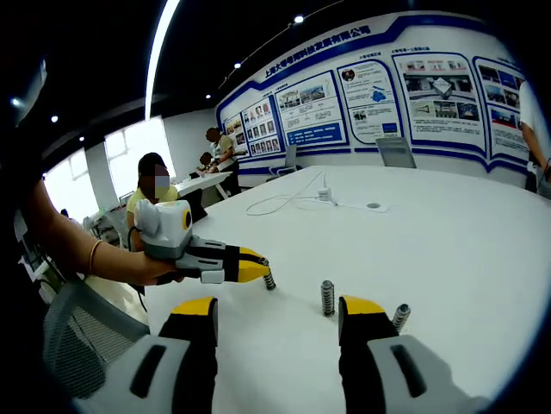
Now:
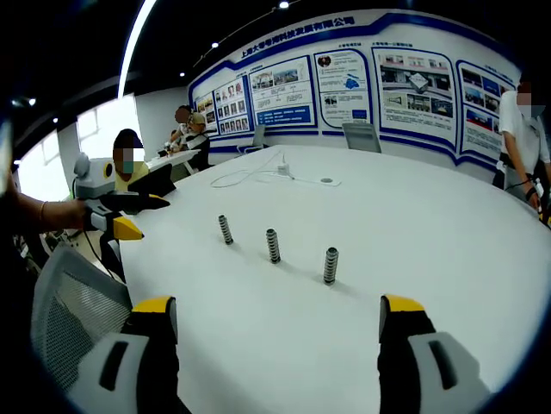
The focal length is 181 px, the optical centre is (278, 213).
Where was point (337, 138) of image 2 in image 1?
[370, 155]
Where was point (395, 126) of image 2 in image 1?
[426, 137]
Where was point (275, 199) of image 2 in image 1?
[320, 231]
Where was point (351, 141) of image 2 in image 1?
[386, 157]
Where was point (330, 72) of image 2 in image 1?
[355, 86]
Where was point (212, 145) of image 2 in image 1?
[242, 167]
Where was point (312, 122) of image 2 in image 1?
[343, 140]
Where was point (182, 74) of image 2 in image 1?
[208, 96]
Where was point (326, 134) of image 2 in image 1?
[359, 151]
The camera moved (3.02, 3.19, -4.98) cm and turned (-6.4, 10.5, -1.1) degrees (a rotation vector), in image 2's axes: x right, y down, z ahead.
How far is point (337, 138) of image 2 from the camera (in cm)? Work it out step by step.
Match in image 1: (370, 155)
Lens distortion: too large to triangulate
Estimated depth ≈ 211.0 cm
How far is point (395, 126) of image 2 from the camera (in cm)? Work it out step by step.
Match in image 1: (426, 137)
Lens distortion: too large to triangulate
Estimated depth ≈ 154.6 cm
